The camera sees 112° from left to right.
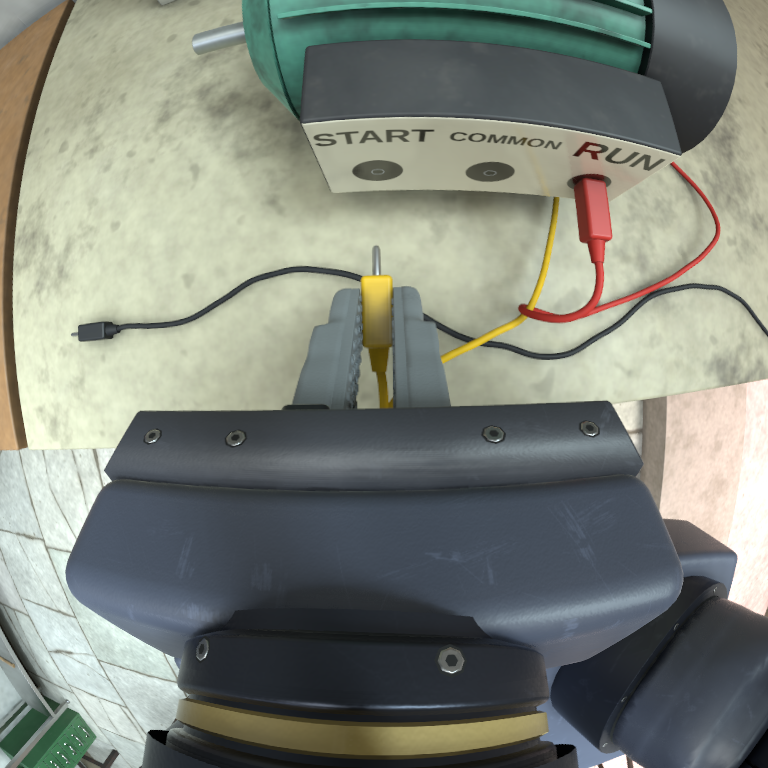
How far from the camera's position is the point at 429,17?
0.105 m

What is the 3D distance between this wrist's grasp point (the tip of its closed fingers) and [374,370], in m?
0.026

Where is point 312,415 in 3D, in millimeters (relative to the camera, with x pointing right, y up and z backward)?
(-14, -6, -78)

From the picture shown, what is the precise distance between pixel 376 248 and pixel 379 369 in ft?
0.167

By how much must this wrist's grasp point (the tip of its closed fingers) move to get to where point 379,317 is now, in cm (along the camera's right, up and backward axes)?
(0.1, -0.5, 0.5)

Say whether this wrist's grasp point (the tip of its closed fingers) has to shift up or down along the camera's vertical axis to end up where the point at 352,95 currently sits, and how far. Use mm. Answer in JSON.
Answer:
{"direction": "up", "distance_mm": 68}

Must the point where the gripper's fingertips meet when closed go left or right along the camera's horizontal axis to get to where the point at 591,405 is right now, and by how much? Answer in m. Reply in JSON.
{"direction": "right", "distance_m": 0.048}

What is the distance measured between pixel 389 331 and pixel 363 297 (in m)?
0.017

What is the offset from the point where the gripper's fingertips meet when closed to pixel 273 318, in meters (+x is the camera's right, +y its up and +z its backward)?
(-0.067, 0.010, -0.076)

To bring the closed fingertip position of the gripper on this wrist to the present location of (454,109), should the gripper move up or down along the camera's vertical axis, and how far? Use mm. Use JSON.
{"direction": "up", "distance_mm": 61}

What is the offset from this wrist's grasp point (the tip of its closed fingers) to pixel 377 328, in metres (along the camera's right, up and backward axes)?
(0.000, -0.009, 0.005)

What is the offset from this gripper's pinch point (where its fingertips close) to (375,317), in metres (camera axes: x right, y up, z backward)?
(-0.001, -0.005, 0.005)

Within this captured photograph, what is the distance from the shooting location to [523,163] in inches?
5.54

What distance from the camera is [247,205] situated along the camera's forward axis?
0.755 ft

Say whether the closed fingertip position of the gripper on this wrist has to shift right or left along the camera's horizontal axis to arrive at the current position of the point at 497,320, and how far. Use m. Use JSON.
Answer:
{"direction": "right", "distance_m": 0.073}

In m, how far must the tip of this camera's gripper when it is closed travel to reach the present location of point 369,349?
0.018

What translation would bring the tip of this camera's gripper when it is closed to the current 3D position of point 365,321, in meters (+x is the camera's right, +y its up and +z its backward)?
(-0.005, -0.006, 0.005)

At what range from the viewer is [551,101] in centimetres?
10.6

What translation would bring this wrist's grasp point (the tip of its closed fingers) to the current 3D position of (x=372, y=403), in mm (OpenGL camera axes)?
(-4, -43, -80)
